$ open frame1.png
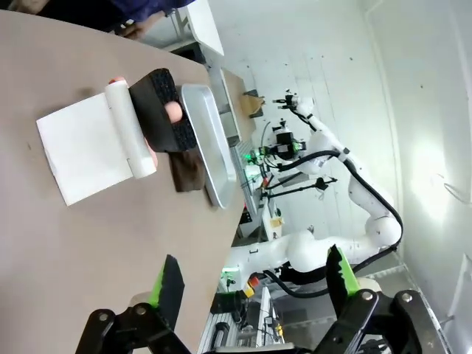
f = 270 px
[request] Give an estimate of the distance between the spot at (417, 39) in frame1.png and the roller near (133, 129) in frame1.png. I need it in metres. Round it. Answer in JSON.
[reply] {"value_m": 3.1}
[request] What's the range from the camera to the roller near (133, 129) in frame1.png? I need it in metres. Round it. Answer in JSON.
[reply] {"value_m": 0.3}
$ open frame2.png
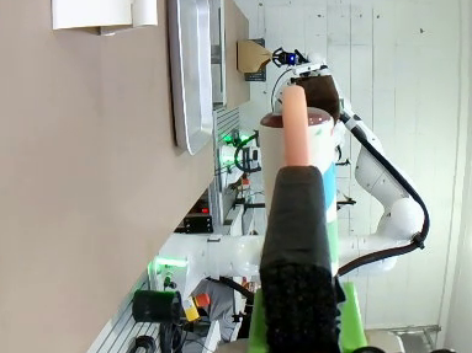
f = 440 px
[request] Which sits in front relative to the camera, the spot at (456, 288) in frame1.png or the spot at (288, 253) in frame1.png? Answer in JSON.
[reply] {"value": "spot at (288, 253) in frame1.png"}
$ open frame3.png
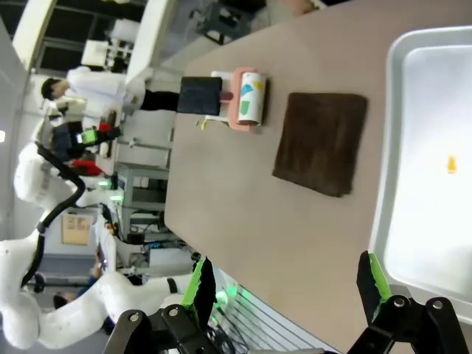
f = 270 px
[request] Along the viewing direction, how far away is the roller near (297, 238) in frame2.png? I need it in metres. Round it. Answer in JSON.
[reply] {"value_m": 0.1}
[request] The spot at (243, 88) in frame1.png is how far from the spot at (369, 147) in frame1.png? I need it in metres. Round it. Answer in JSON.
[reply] {"value_m": 2.2}
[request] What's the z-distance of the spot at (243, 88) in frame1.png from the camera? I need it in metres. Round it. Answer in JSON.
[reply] {"value_m": 3.0}
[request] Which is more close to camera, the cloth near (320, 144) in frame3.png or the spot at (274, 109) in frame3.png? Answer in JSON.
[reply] {"value": "cloth near (320, 144) in frame3.png"}
